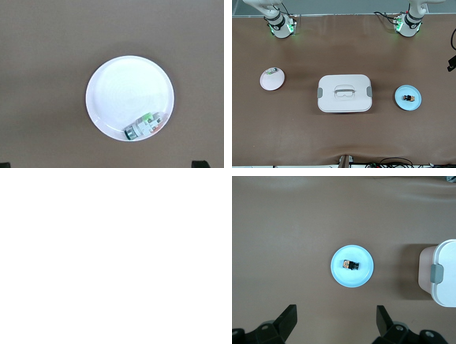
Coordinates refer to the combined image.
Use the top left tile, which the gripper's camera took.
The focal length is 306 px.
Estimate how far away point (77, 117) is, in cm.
66.2
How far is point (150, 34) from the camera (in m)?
0.635
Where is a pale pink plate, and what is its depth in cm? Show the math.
Position in the image: (120, 91)
Endpoints: (88, 112), (169, 79)
Size in pixels = sqrt((169 - 88)^2 + (112 - 79)^2) = 87 px
Physical size: about 18.2 cm
Distance from the camera = focal length * physical size / size in pixels = 306 * 18.2 / 87 = 64.0 cm
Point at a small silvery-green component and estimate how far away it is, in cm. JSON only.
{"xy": [145, 125], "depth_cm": 63.0}
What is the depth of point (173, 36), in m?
0.635
